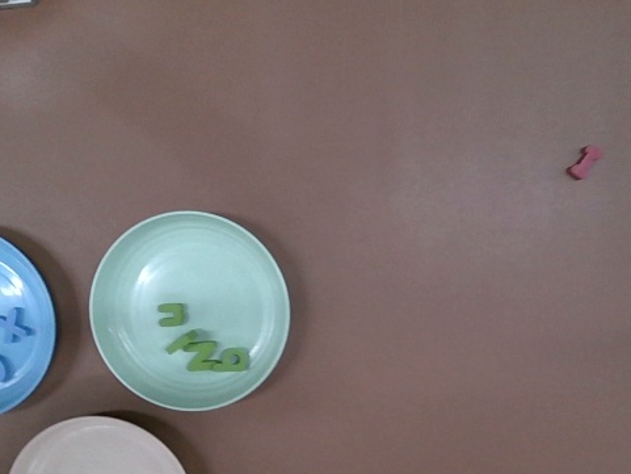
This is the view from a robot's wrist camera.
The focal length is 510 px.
### Determine the physical width of the green plate. Use a full sentence.
The green plate is approximately 198 mm in width.

### Give the depth of the green plate relative to the camera. Use a full sentence.
Looking through the camera, the green plate is about 515 mm away.

